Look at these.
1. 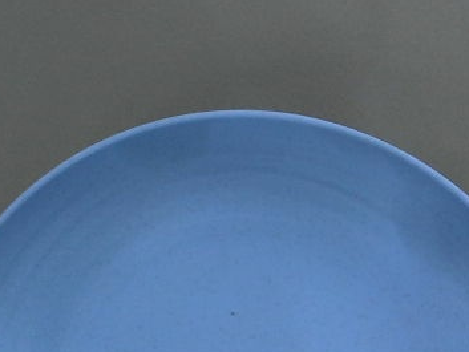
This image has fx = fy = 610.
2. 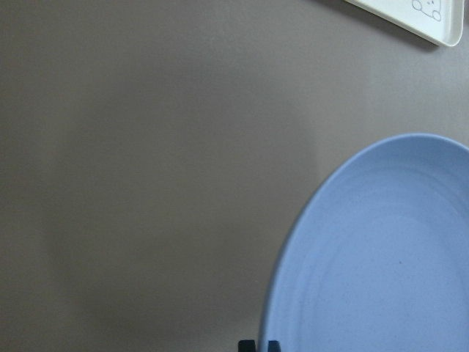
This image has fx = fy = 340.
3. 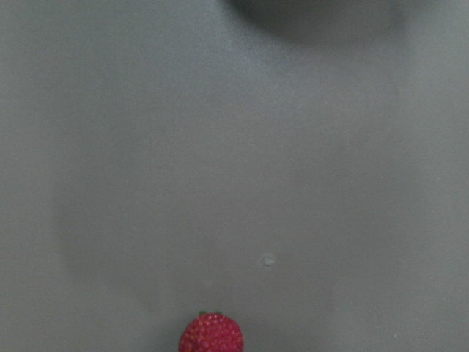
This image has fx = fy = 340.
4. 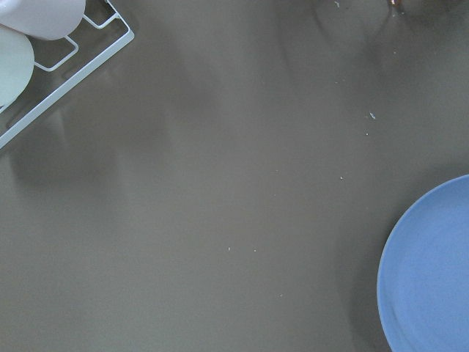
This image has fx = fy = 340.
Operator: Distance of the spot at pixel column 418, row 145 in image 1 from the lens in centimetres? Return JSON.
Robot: {"estimate_cm": 22.9}
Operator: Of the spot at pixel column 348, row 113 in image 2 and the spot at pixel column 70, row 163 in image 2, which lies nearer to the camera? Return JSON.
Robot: {"estimate": "spot at pixel column 70, row 163 in image 2"}
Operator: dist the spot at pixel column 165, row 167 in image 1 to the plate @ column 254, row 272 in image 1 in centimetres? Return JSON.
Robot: {"estimate_cm": 5.2}
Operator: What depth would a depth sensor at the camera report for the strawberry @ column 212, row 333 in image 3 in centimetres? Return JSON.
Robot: {"estimate_cm": 16.2}
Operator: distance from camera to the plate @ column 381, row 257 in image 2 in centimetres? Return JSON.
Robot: {"estimate_cm": 20.7}
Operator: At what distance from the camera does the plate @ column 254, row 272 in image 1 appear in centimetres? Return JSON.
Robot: {"estimate_cm": 23.4}
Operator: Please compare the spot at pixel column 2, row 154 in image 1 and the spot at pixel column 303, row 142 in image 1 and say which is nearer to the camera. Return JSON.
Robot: {"estimate": "spot at pixel column 303, row 142 in image 1"}
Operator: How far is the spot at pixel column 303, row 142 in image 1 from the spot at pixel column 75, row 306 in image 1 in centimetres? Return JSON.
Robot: {"estimate_cm": 10.7}
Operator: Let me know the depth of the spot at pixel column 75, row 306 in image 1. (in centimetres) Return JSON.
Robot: {"estimate_cm": 23.7}
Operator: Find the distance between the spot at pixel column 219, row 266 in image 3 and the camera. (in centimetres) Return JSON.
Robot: {"estimate_cm": 18.6}
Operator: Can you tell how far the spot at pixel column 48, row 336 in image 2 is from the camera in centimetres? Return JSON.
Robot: {"estimate_cm": 21.7}
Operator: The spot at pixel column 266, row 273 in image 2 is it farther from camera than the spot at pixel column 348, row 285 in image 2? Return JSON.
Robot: {"estimate": true}
